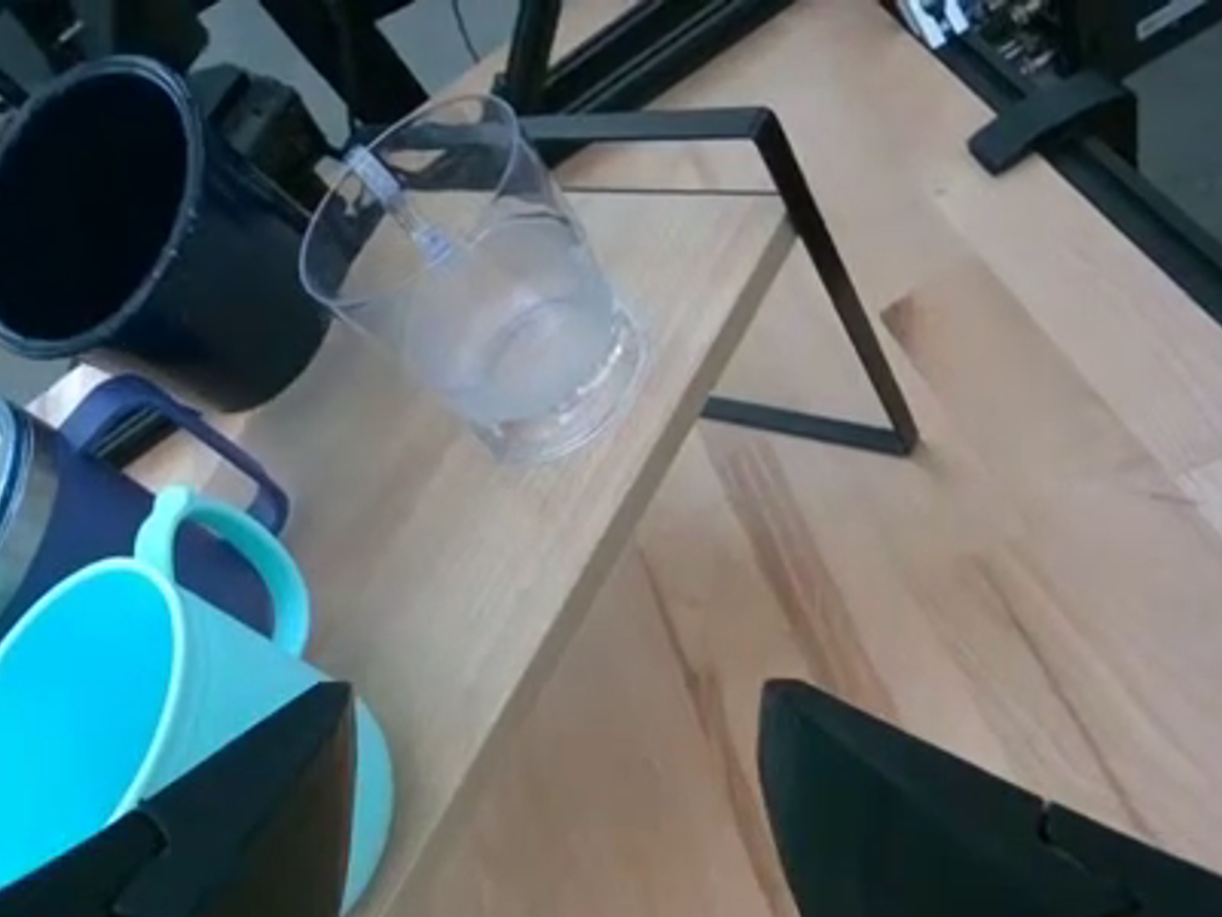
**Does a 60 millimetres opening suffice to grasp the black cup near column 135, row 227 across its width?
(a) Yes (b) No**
(b) No

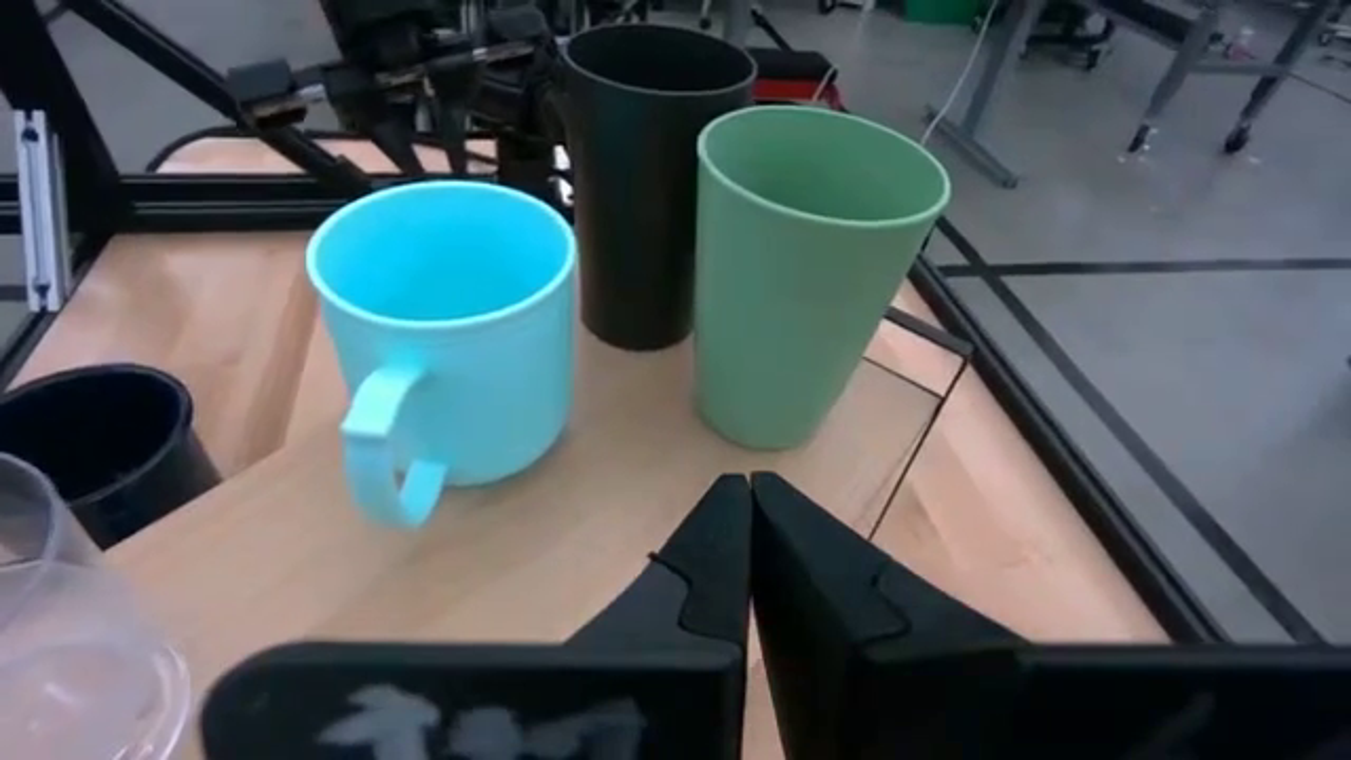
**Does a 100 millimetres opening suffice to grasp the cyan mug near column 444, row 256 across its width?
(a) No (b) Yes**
(b) Yes

